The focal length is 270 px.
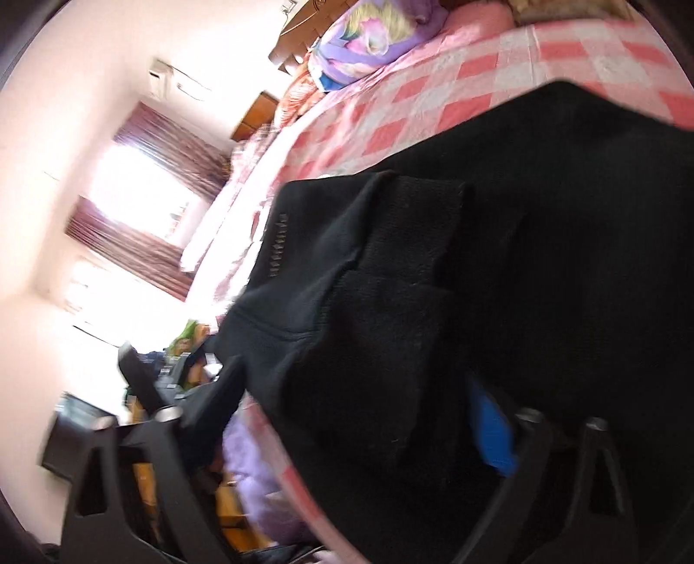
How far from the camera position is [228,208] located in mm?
2306

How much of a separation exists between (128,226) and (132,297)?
112.0 centimetres

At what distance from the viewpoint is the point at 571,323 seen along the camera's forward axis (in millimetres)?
81

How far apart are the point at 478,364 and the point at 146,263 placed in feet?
15.03

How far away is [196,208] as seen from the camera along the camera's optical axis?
3.70 meters

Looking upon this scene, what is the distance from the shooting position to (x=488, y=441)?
0.220 ft

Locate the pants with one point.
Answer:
(433, 303)

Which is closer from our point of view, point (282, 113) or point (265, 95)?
point (282, 113)

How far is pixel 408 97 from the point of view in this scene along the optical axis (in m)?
0.28

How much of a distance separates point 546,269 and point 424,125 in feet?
0.68

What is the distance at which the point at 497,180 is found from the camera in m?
0.13

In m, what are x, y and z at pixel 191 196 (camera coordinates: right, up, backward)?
(-2.556, 1.475, -3.614)

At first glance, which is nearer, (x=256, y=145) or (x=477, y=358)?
(x=477, y=358)

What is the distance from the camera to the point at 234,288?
45.9cm

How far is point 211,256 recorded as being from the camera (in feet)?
4.55

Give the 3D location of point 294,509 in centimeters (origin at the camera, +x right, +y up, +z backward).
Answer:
(-4.3, -17.6, -15.4)

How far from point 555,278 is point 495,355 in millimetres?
44

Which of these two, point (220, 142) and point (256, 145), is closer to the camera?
point (256, 145)
